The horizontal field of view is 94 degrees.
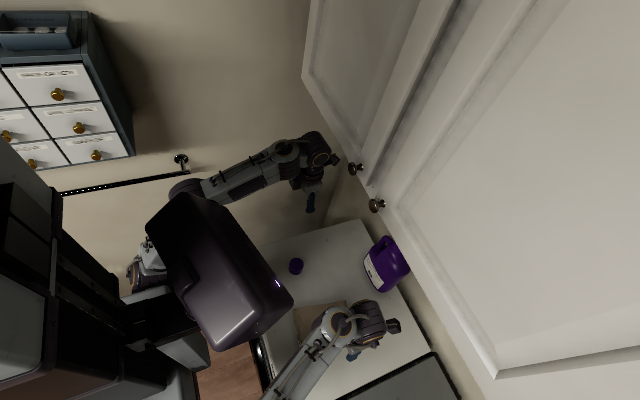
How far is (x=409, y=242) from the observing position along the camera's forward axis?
554mm

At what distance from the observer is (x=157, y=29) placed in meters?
0.724

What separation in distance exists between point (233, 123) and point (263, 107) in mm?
117

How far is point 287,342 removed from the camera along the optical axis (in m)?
1.039

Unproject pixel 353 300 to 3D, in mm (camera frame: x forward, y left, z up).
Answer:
(1163, -130, -389)

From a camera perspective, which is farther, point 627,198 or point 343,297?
point 343,297

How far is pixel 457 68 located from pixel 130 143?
74.7cm

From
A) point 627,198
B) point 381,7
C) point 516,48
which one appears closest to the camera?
point 627,198

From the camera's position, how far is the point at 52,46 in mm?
547

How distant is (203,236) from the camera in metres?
0.330

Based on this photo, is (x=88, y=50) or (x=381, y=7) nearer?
(x=381, y=7)

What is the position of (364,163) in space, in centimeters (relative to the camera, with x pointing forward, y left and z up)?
(64.0, -9.5, 7.8)

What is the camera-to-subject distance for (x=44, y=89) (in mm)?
575

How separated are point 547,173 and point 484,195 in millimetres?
82

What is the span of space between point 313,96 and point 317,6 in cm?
20.6

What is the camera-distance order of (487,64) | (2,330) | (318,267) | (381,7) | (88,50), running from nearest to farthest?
1. (2,330)
2. (487,64)
3. (381,7)
4. (88,50)
5. (318,267)

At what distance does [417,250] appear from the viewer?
54.0 centimetres

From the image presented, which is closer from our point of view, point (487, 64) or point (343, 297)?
point (487, 64)

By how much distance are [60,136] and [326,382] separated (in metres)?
1.004

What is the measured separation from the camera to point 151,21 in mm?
706

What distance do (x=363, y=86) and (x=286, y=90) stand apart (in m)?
0.494

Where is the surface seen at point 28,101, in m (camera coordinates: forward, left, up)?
(0.581, 0.564, 0.191)

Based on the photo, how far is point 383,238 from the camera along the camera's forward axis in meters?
1.113
